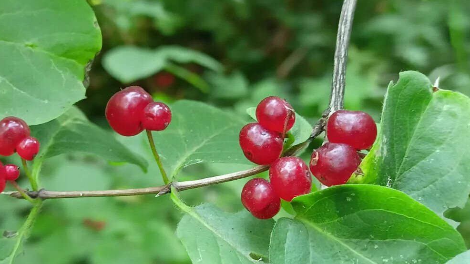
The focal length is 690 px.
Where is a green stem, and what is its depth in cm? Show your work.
Position in the image: (157, 157)
Endpoints: (147, 129), (166, 184)
Span in the image = √((166 - 147)² + (184 - 129)²) = 58 px
True span ≈ 1.0 cm
Distance from the camera = focal length × true span / span in the image = 690 × 1.0 / 58 = 11.9 cm
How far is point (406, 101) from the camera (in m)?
0.11
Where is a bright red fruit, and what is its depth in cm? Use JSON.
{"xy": [334, 163], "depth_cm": 10.7}
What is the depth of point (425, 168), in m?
0.11
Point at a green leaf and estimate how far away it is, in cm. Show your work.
Position in the image: (426, 143)
Endpoints: (415, 72), (438, 213)
Span in the image = √((438 - 415)² + (213 - 72)²) = 143 px
True span ≈ 2.2 cm
Distance from the camera = focal length × true span / span in the image = 690 × 2.2 / 143 = 10.6 cm
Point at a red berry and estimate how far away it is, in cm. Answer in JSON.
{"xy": [127, 110], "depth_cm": 12.1}
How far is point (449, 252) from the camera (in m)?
0.10
